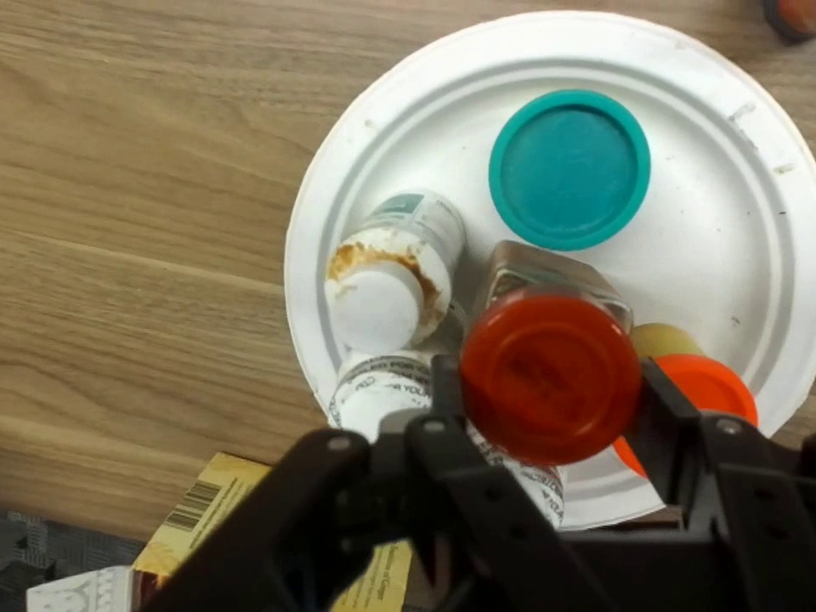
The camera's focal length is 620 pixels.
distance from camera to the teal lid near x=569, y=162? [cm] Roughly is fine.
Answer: Roughly 20 cm.
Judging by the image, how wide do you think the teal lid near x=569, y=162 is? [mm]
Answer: 50 mm wide.
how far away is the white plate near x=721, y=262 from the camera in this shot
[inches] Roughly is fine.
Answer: Approximately 10 in.
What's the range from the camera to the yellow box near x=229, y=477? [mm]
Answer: Looks like 305 mm.
